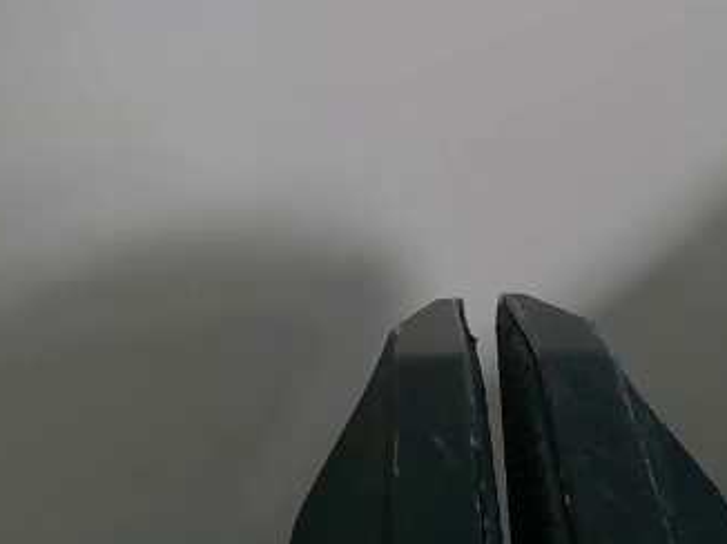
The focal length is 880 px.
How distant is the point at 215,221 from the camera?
110 millimetres

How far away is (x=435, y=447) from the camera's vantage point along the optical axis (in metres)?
0.069

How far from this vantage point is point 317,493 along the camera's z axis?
0.069 m

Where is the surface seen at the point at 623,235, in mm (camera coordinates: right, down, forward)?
(38, -5, 126)

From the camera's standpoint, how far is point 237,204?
0.364ft

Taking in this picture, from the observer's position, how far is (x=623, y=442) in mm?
68

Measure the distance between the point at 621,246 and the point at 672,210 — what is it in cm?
1.1

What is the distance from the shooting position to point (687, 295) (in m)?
0.127

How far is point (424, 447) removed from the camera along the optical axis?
0.069 metres

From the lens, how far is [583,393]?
2.87 inches

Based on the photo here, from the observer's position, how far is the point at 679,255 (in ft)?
0.421

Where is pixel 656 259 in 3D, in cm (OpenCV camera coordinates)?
(4.3, -0.2, 12.7)

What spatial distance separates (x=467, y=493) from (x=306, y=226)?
55 mm

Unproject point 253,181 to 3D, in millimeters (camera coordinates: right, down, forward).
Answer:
(-14, -12, 112)
